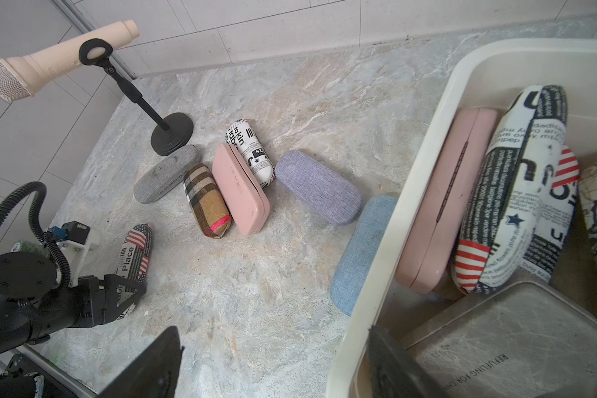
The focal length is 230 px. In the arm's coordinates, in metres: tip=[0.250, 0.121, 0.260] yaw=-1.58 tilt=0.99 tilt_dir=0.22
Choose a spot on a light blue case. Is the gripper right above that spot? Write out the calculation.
Light blue case: at (360, 250)
Going straight down, the gripper lands at: (331, 336)
Gap right in the image ≈ 0.050 m
Gap up in the image ≈ 0.092 m
Image right, in the arm's axes = (cos(yaw), sin(yaw)) = (cos(-1.58), sin(-1.58)) = (-0.009, -1.000)
Image up, in the arm's axes = (-sin(yaw), cos(yaw)) = (1.000, -0.009)
Move = gap right × image right + gap up × image up = 0.050 × (-0.009, -1.000) + 0.092 × (1.000, -0.009) = (0.092, -0.051) m
Target = tip + move = (0.250, 0.121) + (0.092, -0.051) = (0.342, 0.070) m
Distance to move = √(0.092² + (-0.051)²) = 0.105 m
Lined up (within 0.02 m)? 0.105 ≥ 0.02, so no
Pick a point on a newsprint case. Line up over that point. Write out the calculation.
Newsprint case: at (250, 152)
Going straight down, the gripper lands at: (331, 336)
Gap right in the image ≈ -0.113 m
Gap up in the image ≈ 0.280 m
Image right, in the arm's axes = (cos(yaw), sin(yaw)) = (cos(-1.58), sin(-1.58)) = (-0.009, -1.000)
Image up, in the arm's axes = (-sin(yaw), cos(yaw)) = (1.000, -0.009)
Move = gap right × image right + gap up × image up = -0.113 × (-0.009, -1.000) + 0.280 × (1.000, -0.009) = (0.281, 0.110) m
Target = tip + move = (0.250, 0.121) + (0.281, 0.110) = (0.531, 0.231) m
Distance to move = √(0.281² + 0.110²) = 0.302 m
Already lined up (within 0.02 m)? 0.302 ≥ 0.02, so no
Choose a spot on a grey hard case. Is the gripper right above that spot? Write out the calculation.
Grey hard case: at (507, 335)
Going straight down, the gripper lands at: (331, 336)
Gap right in the image ≈ 0.138 m
Gap up in the image ≈ 0.003 m
Image right, in the arm's axes = (cos(yaw), sin(yaw)) = (cos(-1.58), sin(-1.58)) = (-0.009, -1.000)
Image up, in the arm's axes = (-sin(yaw), cos(yaw)) = (1.000, -0.009)
Move = gap right × image right + gap up × image up = 0.138 × (-0.009, -1.000) + 0.003 × (1.000, -0.009) = (0.002, -0.138) m
Target = tip + move = (0.250, 0.121) + (0.002, -0.138) = (0.252, -0.017) m
Distance to move = √(0.002² + (-0.138)²) = 0.138 m
Lined up (within 0.02 m)? 0.138 ≥ 0.02, so no
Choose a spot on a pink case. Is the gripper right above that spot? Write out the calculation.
Pink case: at (446, 207)
Going straight down, the gripper lands at: (331, 336)
Gap right in the image ≈ 0.114 m
Gap up in the image ≈ 0.087 m
Image right, in the arm's axes = (cos(yaw), sin(yaw)) = (cos(-1.58), sin(-1.58)) = (-0.009, -1.000)
Image up, in the arm's axes = (-sin(yaw), cos(yaw)) = (1.000, -0.009)
Move = gap right × image right + gap up × image up = 0.114 × (-0.009, -1.000) + 0.087 × (1.000, -0.009) = (0.086, -0.115) m
Target = tip + move = (0.250, 0.121) + (0.086, -0.115) = (0.336, 0.006) m
Distance to move = √(0.086² + (-0.115)²) = 0.144 m
Lined up (within 0.02 m)? 0.144 ≥ 0.02, so no
